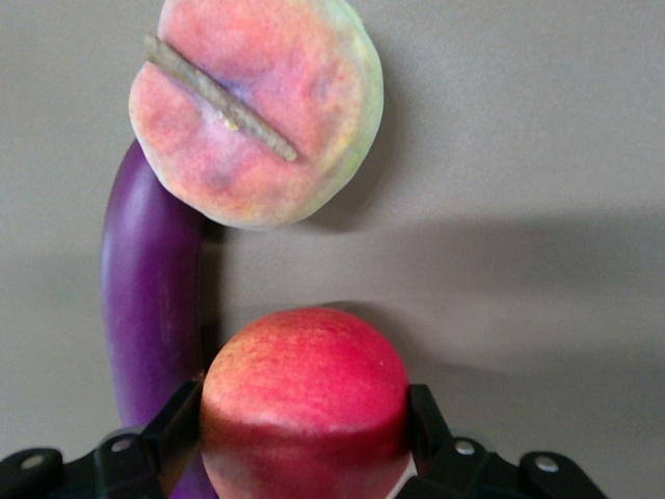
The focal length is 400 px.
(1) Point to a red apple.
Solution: x=302, y=395
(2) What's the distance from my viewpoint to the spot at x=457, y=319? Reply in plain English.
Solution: 16.8 cm or so.
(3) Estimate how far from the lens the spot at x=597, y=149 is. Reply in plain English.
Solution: Close to 14.5 cm.
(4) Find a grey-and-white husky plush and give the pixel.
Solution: I'd need a view that shows the grey-and-white husky plush, and this one doesn't.
